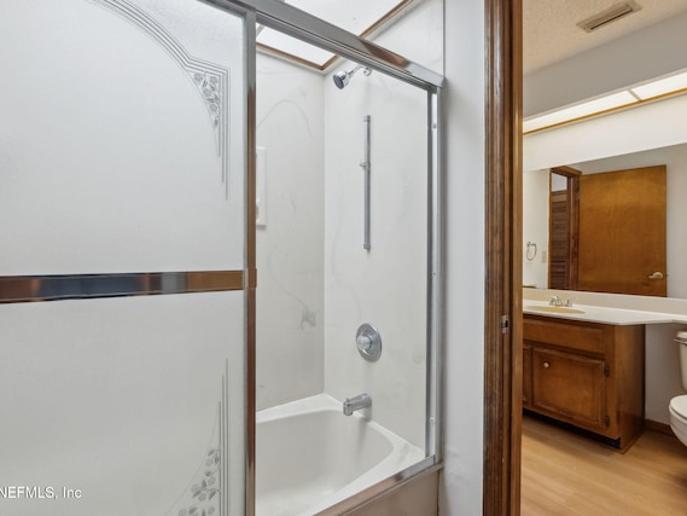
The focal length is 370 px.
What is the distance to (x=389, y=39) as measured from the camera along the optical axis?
1.41 m

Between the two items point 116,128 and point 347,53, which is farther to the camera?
point 347,53

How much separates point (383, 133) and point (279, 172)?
60cm

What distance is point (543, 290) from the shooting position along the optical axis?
2.94 m

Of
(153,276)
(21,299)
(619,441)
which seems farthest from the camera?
(619,441)

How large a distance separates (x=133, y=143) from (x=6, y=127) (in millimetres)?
216

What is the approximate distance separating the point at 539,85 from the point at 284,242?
7.06 feet

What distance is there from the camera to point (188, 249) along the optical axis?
2.95 ft

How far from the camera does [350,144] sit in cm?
187

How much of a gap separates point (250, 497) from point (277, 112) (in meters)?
1.67

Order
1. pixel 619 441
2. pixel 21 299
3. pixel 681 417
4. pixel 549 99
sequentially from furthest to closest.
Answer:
1. pixel 549 99
2. pixel 619 441
3. pixel 681 417
4. pixel 21 299

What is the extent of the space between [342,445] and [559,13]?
8.23ft

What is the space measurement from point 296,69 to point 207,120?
3.70ft

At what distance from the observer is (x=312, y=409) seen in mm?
1916

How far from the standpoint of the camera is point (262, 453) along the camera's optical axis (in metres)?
1.71

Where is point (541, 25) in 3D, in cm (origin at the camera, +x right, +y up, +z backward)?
(112, 131, -211)

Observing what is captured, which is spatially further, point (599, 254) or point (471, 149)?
point (599, 254)

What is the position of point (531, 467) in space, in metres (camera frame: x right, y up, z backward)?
(1.03, -1.15, -2.04)

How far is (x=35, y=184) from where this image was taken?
717 mm

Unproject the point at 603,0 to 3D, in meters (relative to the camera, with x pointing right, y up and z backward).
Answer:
(1.29, 1.29, -1.87)

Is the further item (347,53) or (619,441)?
(619,441)

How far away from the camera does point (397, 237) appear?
1.60 m

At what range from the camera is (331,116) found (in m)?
1.98
